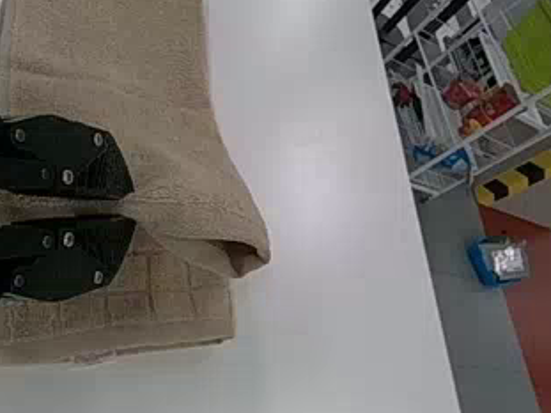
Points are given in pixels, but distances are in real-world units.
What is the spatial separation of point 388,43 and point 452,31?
653 mm

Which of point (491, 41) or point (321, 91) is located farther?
point (491, 41)

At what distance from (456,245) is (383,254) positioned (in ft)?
5.470

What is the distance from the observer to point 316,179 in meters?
0.422

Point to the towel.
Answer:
(114,66)

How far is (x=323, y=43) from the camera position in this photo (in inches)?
21.75

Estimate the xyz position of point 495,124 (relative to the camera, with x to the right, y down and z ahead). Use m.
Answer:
(0.801, -0.298, 1.419)

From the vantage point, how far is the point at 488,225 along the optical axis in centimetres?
215.1

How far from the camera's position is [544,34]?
4.494 ft

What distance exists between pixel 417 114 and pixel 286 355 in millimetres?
1944

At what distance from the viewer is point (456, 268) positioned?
182.4 cm

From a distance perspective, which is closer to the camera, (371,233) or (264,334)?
(264,334)

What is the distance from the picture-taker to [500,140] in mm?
1618

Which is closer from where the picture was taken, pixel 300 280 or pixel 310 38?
pixel 300 280

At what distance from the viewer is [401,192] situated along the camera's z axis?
490mm

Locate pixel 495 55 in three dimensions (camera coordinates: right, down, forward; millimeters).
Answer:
(1083, -744, 1915)

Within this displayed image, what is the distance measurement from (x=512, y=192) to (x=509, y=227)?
0.281m

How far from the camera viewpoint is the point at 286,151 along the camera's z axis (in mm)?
418
